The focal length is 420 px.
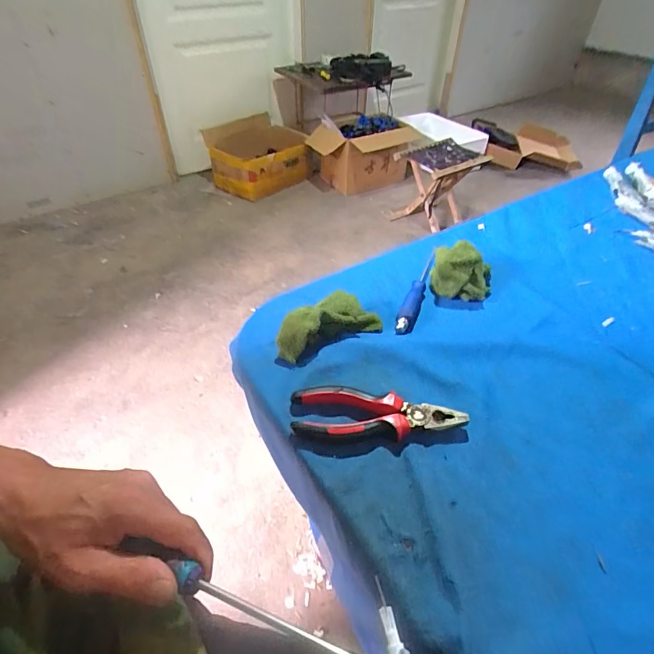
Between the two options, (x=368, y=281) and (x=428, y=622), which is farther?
(x=368, y=281)

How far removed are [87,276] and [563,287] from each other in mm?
1603

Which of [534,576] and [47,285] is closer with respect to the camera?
[534,576]

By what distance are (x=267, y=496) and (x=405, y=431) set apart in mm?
726

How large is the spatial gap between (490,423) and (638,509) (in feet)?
0.413

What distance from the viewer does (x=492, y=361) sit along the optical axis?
453 millimetres

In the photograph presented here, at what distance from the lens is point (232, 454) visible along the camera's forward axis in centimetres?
107.5

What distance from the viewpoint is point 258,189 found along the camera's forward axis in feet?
6.952

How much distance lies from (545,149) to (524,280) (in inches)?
86.27

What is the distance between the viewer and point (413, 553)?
0.314 meters

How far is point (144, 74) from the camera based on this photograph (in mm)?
1938

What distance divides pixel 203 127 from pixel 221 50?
417 mm

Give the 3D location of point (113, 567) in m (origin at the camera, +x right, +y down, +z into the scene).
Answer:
(-0.138, 0.155, 0.272)

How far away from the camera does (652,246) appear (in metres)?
0.621

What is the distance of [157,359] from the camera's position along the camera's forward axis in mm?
1338

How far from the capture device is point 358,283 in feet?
1.794

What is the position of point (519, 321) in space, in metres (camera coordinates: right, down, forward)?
(0.229, -0.007, 0.501)

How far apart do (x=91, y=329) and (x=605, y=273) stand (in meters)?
1.446

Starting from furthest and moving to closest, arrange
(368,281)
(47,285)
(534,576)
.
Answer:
(47,285)
(368,281)
(534,576)

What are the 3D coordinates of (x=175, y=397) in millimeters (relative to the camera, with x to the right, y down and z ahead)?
(-443, 205, 1233)

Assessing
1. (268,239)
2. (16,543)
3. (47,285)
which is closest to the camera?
(16,543)

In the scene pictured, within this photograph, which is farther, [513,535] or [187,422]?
[187,422]

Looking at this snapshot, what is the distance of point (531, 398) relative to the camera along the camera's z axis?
1.378 feet
